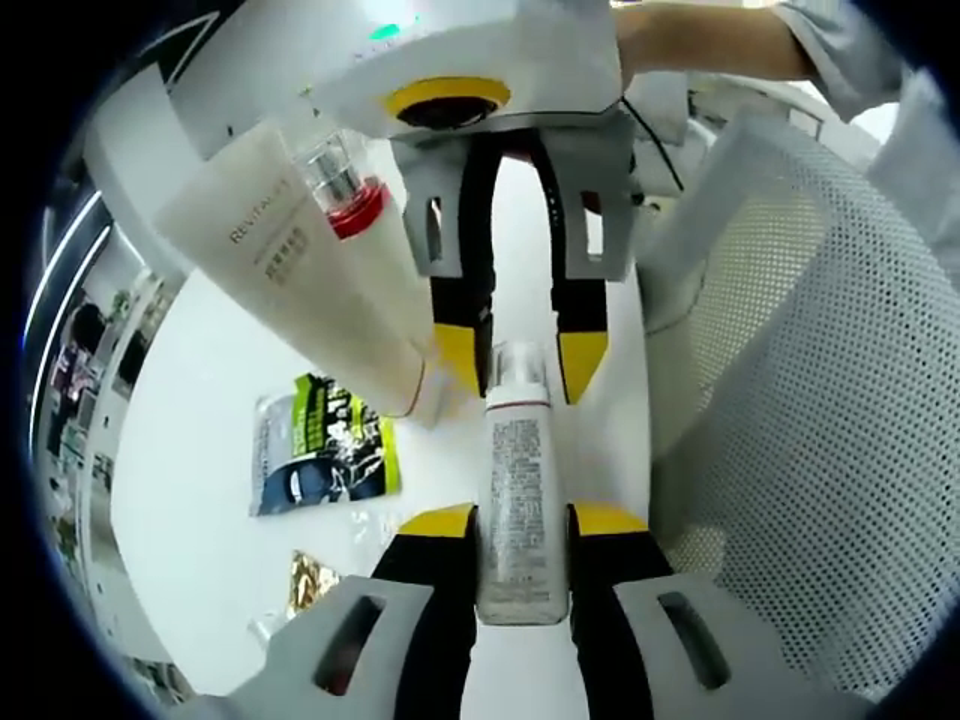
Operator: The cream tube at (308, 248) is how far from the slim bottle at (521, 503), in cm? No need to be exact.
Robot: 12 centimetres.
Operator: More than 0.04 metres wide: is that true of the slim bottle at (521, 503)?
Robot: No.
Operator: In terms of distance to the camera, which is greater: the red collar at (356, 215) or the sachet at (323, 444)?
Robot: The sachet.
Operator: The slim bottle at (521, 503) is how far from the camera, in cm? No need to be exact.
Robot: 10 centimetres.
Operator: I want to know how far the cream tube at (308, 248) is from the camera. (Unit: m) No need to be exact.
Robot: 0.09 metres.
